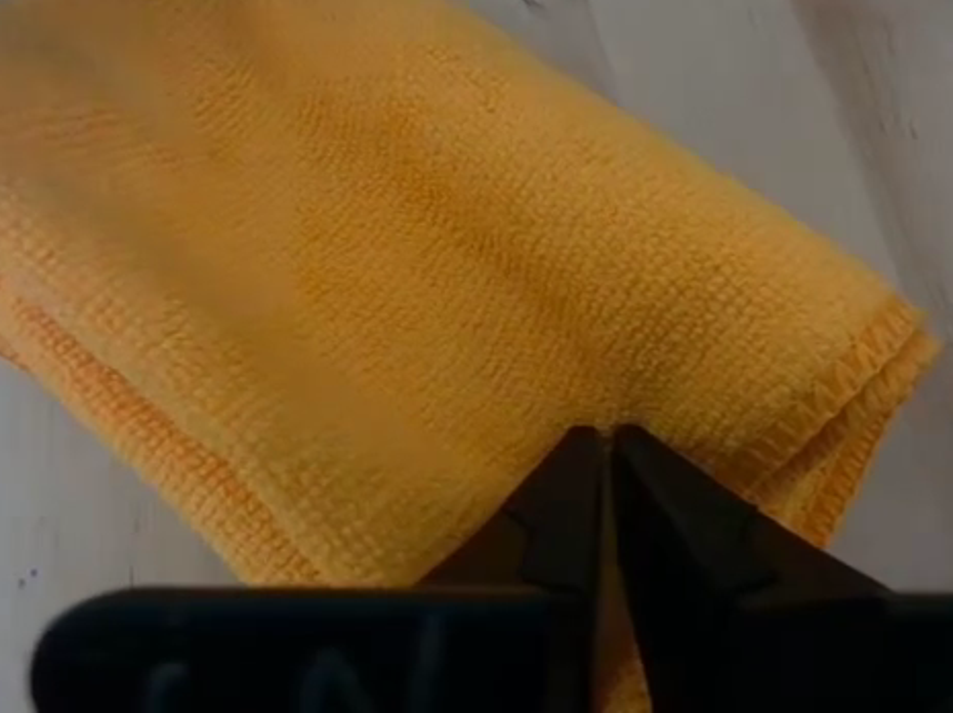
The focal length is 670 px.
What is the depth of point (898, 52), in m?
0.12
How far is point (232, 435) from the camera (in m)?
0.10
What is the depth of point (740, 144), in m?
0.12
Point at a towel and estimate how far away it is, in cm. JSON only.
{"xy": [343, 261], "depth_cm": 11.2}
